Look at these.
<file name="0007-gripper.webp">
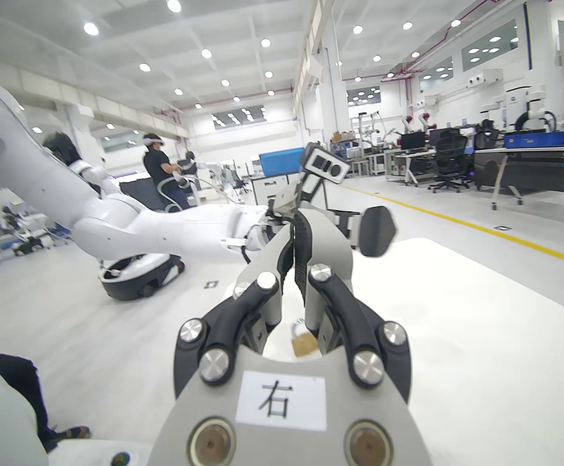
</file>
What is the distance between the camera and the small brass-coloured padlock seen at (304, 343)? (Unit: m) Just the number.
0.33
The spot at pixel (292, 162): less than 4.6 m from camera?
yep
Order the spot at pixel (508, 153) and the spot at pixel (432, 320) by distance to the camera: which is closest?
spot at pixel (432, 320)
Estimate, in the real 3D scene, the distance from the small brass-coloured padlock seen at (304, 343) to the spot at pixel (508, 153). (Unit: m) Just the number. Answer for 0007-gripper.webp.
3.40
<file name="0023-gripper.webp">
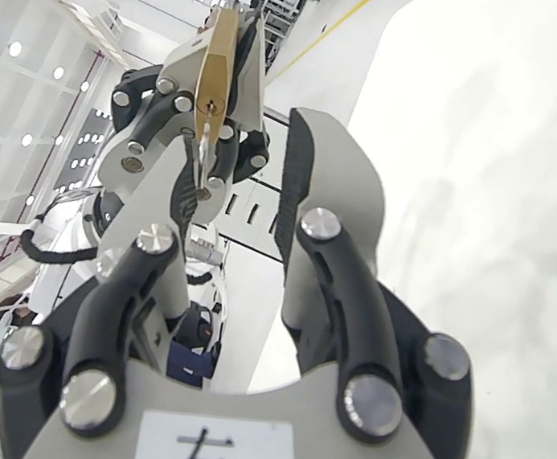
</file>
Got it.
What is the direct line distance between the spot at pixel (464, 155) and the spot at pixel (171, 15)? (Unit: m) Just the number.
5.44
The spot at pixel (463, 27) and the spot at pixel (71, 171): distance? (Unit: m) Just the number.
6.93
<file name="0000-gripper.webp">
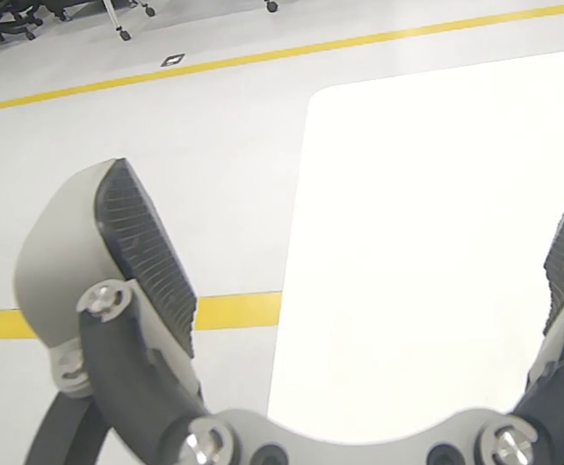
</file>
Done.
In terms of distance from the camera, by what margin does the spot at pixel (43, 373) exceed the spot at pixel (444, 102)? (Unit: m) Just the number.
0.92
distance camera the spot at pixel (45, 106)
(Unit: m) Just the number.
2.51
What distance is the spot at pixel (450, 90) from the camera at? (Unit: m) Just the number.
0.43
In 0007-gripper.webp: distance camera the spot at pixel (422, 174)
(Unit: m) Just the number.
4.52
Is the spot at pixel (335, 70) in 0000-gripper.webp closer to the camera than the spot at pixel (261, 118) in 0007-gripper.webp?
yep
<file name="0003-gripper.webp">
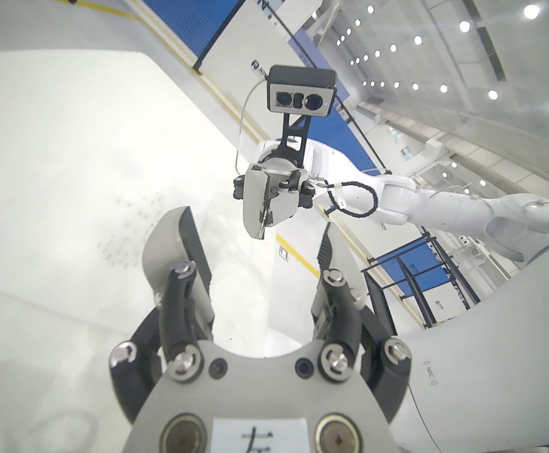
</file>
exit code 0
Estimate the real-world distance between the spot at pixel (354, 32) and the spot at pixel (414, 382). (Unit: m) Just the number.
7.72
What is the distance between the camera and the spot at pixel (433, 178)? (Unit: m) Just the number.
5.06
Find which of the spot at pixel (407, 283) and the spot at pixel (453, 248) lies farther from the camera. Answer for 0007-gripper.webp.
spot at pixel (453, 248)
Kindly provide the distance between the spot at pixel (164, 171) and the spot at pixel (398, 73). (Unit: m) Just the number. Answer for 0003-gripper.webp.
7.50
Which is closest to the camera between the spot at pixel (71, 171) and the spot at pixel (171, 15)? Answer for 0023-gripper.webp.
spot at pixel (171, 15)
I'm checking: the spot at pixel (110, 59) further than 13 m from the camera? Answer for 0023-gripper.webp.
nope
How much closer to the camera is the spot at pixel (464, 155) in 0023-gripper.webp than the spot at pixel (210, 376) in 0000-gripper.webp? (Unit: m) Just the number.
0.83
